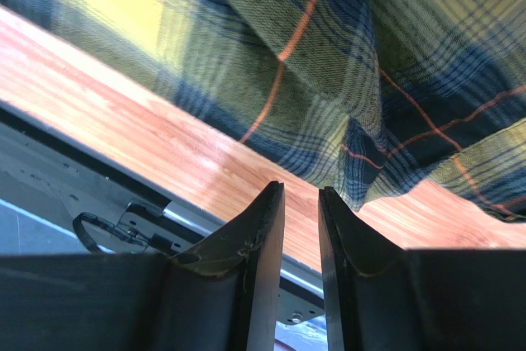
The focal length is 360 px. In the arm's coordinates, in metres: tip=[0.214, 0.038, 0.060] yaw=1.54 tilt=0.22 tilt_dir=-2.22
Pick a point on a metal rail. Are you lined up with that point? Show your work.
Metal rail: pixel (49, 166)
Going straight down, the gripper lands at: (318, 115)
Offset right in the image ~ -0.213 m
Offset up in the image ~ -0.083 m
Image right, in the arm's axes = (cos(yaw), sin(yaw)) = (cos(1.54), sin(1.54)) = (0.031, 1.000)
Image up, in the arm's axes = (-sin(yaw), cos(yaw)) = (-1.000, 0.031)
Move = offset right * image right + offset up * image up = -0.213 * (0.031, 1.000) + (-0.083) * (-1.000, 0.031) = (0.076, -0.216) m
New position = tip + move = (0.214, 0.038) + (0.076, -0.216) = (0.290, -0.178) m
Distance to move = sqrt(0.076**2 + (-0.216)**2) = 0.229 m
Lined up (within 0.02 m)? 0.229 >= 0.02, so no
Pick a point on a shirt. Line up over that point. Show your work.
Shirt: pixel (419, 74)
Going straight down, the gripper lands at: (318, 115)
Offset right in the image ~ 0.044 m
Offset up in the image ~ 0.027 m
Image right, in the arm's axes = (cos(yaw), sin(yaw)) = (cos(1.54), sin(1.54)) = (0.031, 1.000)
Image up, in the arm's axes = (-sin(yaw), cos(yaw)) = (-1.000, 0.031)
Move = offset right * image right + offset up * image up = 0.044 * (0.031, 1.000) + 0.027 * (-1.000, 0.031) = (-0.026, 0.045) m
New position = tip + move = (0.214, 0.038) + (-0.026, 0.045) = (0.188, 0.083) m
Distance to move = sqrt((-0.026)**2 + 0.045**2) = 0.052 m
Lined up before the move (within 0.02 m)? 0.052 >= 0.02, so no
